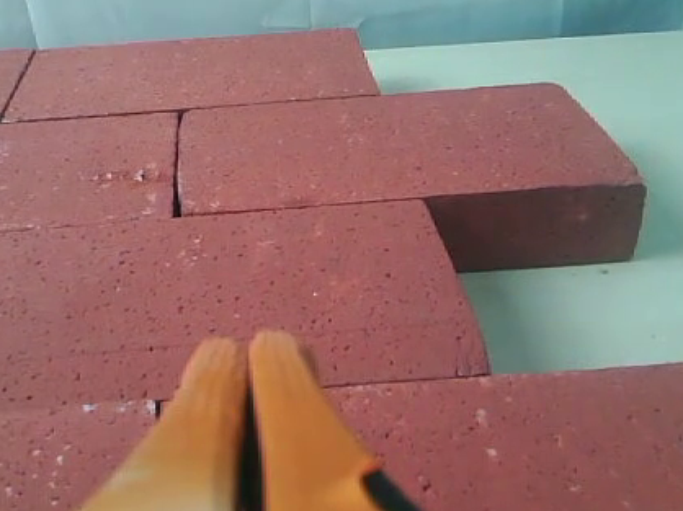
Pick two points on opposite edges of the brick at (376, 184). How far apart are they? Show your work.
Real span ≈ 23.0 cm
Edges: (181, 197), (634, 168)
Span in pixels = √((634 − 181)² + (197 − 168)²) = 454 px
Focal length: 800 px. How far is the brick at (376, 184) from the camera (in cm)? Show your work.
Depth = focal length × real span / span in pixels = 800 × 23.0 / 454 = 40.5 cm
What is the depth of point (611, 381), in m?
0.29
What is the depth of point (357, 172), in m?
0.42
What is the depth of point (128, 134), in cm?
47.2
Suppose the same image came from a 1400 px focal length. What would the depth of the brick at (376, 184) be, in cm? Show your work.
Depth = focal length × real span / span in pixels = 1400 × 23.0 / 454 = 70.9 cm
